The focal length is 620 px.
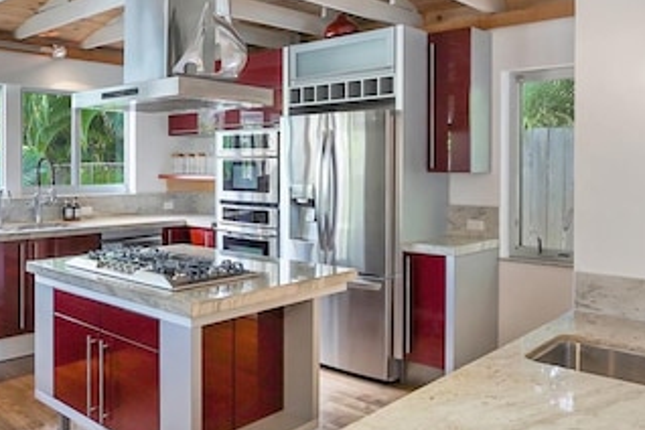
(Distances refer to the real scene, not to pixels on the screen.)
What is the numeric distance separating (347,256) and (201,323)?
74.3 inches

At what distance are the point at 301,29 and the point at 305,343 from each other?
9.73ft

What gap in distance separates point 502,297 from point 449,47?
67.6 inches

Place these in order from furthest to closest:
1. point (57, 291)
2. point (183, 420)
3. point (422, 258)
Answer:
point (422, 258), point (57, 291), point (183, 420)

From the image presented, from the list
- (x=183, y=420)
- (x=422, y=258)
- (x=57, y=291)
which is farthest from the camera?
(x=422, y=258)

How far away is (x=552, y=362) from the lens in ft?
6.53

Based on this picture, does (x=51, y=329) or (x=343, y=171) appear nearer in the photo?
(x=51, y=329)

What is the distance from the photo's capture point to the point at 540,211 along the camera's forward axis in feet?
14.6

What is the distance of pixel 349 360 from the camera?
4198 mm

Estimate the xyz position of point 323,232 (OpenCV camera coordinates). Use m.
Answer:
(-0.01, 0.11, 4.22)

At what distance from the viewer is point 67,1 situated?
4.25 m

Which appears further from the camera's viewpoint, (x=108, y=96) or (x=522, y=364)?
(x=108, y=96)

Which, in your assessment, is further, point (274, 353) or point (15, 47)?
point (15, 47)

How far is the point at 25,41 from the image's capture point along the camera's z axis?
472cm

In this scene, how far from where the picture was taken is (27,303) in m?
4.18

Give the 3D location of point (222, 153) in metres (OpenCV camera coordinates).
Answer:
(-0.79, -0.49, 4.76)

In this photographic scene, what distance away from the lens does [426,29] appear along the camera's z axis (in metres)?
4.81

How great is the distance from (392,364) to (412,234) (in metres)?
0.84

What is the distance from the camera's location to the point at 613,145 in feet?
7.53

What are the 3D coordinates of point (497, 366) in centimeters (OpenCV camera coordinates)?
(45, 39, 175)

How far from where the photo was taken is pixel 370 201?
4041mm

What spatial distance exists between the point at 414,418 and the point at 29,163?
4.46 meters

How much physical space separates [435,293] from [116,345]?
82.8 inches
